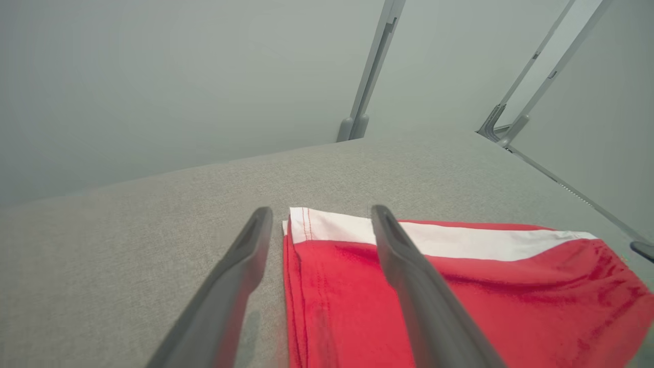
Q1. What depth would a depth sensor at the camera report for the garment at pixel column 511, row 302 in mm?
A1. 208

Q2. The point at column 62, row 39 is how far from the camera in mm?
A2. 324

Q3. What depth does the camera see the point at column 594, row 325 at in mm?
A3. 192

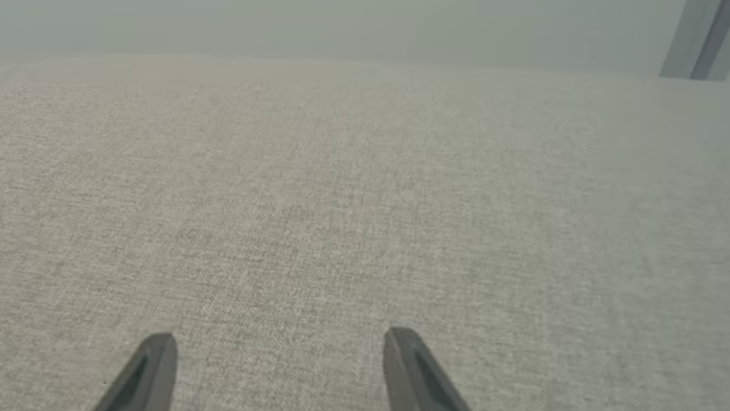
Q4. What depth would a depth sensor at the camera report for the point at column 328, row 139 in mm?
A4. 219

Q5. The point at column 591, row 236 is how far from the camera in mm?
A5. 171

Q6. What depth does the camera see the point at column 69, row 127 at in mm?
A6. 227

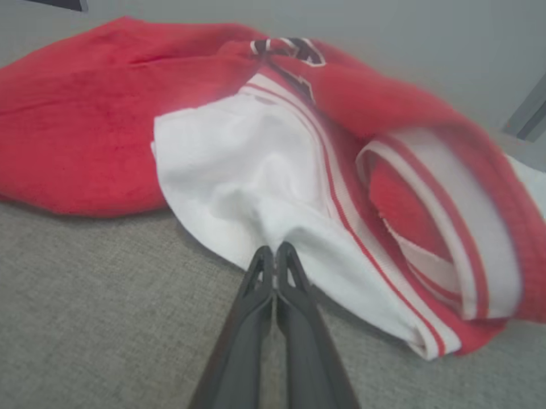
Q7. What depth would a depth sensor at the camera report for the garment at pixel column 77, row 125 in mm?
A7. 124

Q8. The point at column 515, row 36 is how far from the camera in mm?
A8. 409

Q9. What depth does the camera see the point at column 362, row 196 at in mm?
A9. 117

